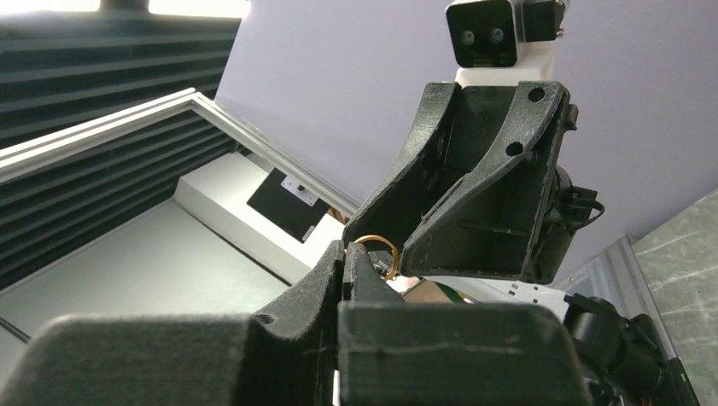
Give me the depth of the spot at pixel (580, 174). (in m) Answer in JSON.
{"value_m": 0.66}
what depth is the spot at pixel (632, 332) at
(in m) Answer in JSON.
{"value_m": 0.52}
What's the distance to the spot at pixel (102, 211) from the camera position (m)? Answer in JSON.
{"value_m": 2.84}
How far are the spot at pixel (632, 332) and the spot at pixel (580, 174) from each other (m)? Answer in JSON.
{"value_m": 0.27}
